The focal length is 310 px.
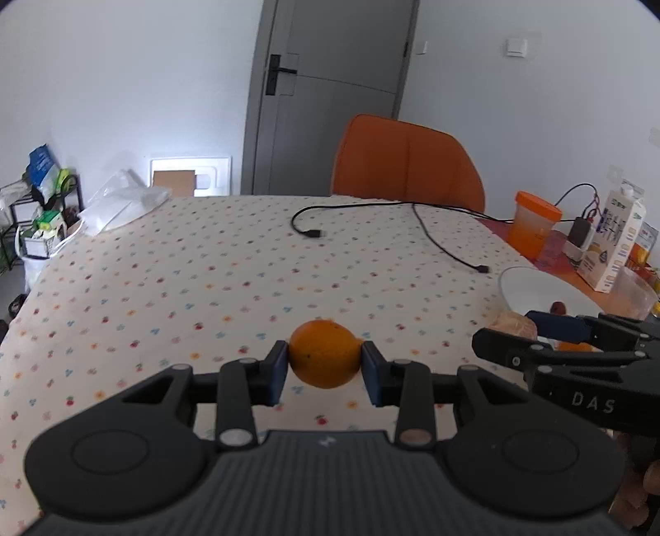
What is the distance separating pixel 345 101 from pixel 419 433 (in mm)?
1781

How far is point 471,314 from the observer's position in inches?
12.01

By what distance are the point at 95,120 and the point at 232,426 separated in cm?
182.5

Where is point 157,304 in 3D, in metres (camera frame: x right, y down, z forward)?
(-0.151, 0.025, 0.246)

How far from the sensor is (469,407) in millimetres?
72

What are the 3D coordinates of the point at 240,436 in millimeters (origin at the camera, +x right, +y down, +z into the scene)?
(-19, 36, 60)

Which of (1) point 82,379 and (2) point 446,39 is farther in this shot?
(2) point 446,39

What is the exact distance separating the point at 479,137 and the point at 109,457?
1.388 m

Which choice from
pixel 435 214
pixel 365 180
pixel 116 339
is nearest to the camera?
pixel 116 339

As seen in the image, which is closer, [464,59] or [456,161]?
[456,161]

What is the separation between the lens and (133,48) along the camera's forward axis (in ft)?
3.254

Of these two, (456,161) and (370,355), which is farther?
(456,161)

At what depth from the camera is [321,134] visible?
5.243 feet

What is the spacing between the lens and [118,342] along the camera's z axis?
0.201m

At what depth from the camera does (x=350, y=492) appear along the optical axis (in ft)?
0.146

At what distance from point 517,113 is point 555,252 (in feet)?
2.145

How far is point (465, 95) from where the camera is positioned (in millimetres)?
1101

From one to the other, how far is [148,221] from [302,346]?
0.351m

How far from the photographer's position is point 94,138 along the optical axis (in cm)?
118.0

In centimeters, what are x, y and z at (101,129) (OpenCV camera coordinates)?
(-119.9, -78.4, 117.4)

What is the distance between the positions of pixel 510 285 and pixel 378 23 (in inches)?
68.34

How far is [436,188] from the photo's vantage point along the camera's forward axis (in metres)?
0.810

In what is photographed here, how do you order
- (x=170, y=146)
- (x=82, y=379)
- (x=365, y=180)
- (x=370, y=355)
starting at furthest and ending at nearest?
(x=170, y=146)
(x=365, y=180)
(x=82, y=379)
(x=370, y=355)
